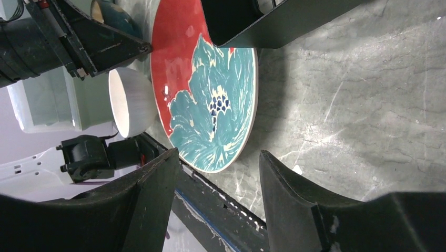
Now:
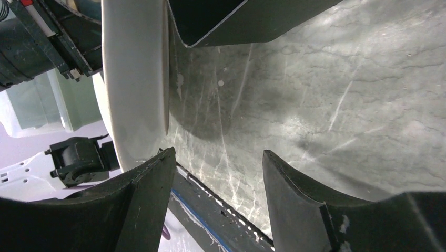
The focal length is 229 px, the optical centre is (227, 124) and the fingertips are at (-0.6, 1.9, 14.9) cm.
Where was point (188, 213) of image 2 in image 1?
[190, 210]
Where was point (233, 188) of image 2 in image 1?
[237, 181]
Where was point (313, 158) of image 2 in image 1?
[310, 147]
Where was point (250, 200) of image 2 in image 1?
[252, 191]
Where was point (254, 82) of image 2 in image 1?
[262, 84]
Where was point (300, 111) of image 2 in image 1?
[301, 107]
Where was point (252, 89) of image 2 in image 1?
[260, 90]
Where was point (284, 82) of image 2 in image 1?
[288, 83]
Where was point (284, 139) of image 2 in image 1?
[286, 132]
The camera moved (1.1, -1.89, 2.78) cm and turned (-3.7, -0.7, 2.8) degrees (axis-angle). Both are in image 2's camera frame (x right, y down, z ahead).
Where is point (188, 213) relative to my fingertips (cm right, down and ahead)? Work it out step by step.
Match in image 1: (190, 210)
Lens distortion: small
With the camera's turn undone = (190, 210) rotated by (3.7, 0.7, -2.8) degrees = (197, 195)
Shift in y = 195 - 213 = -18 px
Pixels from centre = 195 - 124 = 71 px
Depth = (focal length * move down - pixels from centre * move ahead) / shift = (229 * (-1.89) - 71 * 2.78) / (-18) = (-432.81 - 197.38) / (-18) = -630.19 / (-18) = 35.0 cm
Right of the camera = (x - centre x) * depth / focal length = (188 - 227) * 35.0 / 229 = -6.0 cm
Down from the camera = (y - centre y) * depth / focal length = (213 - 124) * 35.0 / 229 = 13.6 cm
Offset = (right, down, depth) - fingertips = (-6.0, 13.6, 35.0) - (-0.6, 1.9, 14.9) = (-5.4, 11.7, 20.1) cm
Would the fingertips close on that exact spot? no
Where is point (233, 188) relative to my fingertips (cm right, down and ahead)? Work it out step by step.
Match in image 1: (237, 181)
Lens distortion: small
With the camera's turn undone = (237, 181) rotated by (3.7, 0.7, -2.8) degrees = (242, 165)
Shift in y = 165 - 188 = -23 px
Pixels from centre = 165 - 124 = 41 px
Depth = (focal length * move down - pixels from centre * move ahead) / shift = (229 * (-1.89) - 41 * 2.78) / (-23) = (-432.81 - 113.98) / (-23) = -546.79 / (-23) = 23.8 cm
Right of the camera = (x - centre x) * depth / focal length = (233 - 227) * 23.8 / 229 = 0.6 cm
Down from the camera = (y - centre y) * depth / focal length = (188 - 124) * 23.8 / 229 = 6.7 cm
Offset = (right, down, depth) - fingertips = (0.6, 6.7, 23.8) - (-0.6, 1.9, 14.9) = (1.2, 4.8, 8.9) cm
Would the fingertips close on that exact spot? no
